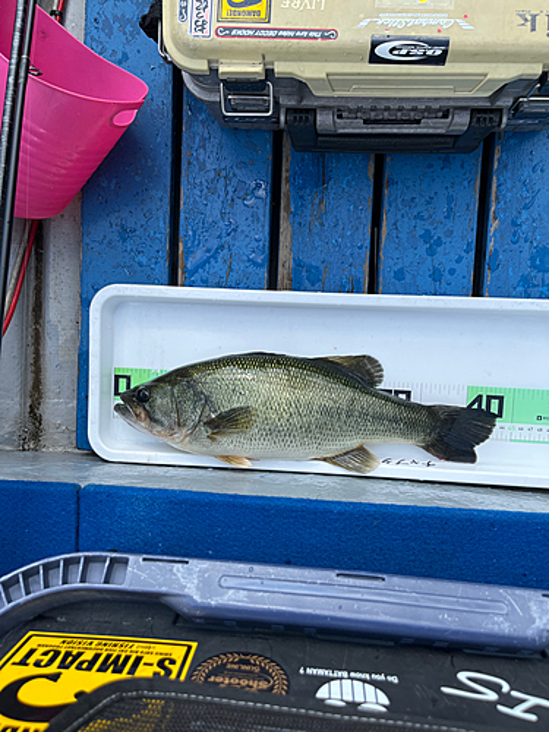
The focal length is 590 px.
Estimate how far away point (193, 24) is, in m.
0.53
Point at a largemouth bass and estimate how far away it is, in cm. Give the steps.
Pixel: (296, 412)
Edges: (120, 397), (492, 426)
Size in pixels = √((492 − 120)² + (426 − 397)²) = 373 px
Real size ≈ 42.3 cm
Distance = focal length × real size / size in pixels = 590 × 42.3 / 373 = 66.9 cm
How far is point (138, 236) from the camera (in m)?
0.72
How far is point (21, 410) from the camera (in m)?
0.76
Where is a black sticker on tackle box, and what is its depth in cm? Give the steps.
Pixel: (409, 50)
Edges: (371, 49), (447, 51)
Size in pixels = √((447 − 371)² + (51 − 49)²) = 76 px
Real size ≈ 6.8 cm
Distance = focal length × real size / size in pixels = 590 × 6.8 / 76 = 52.8 cm
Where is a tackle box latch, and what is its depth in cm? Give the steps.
Pixel: (246, 98)
Edges: (221, 98), (273, 100)
Size in pixels = √((273 − 221)² + (100 − 98)²) = 52 px
Real size ≈ 5.2 cm
Distance = focal length × real size / size in pixels = 590 × 5.2 / 52 = 59.0 cm
